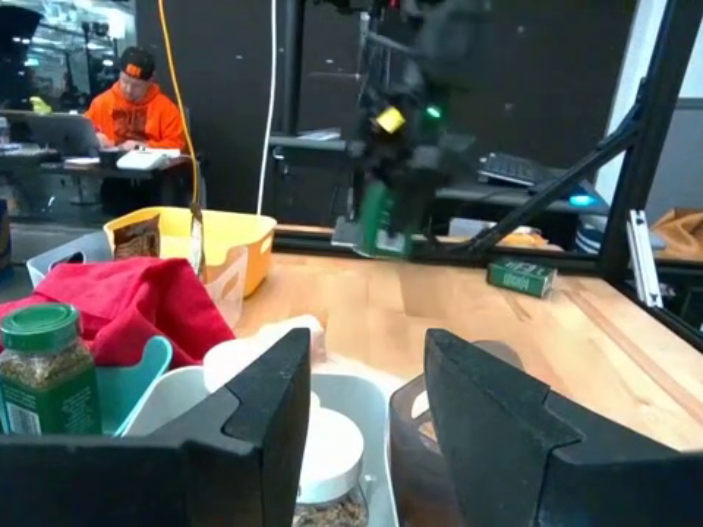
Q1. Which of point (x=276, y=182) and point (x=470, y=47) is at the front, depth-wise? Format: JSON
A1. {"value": "point (x=470, y=47)"}

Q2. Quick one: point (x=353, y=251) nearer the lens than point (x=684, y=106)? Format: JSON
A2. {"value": true}

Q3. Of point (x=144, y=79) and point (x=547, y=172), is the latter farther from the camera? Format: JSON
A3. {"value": false}

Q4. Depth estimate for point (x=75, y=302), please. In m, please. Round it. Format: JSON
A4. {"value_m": 0.4}

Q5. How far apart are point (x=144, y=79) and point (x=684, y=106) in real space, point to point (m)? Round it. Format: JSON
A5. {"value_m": 2.6}

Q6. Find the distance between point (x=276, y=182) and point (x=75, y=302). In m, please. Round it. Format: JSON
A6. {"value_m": 1.0}

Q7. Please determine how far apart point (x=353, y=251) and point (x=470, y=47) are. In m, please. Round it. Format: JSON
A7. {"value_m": 0.4}

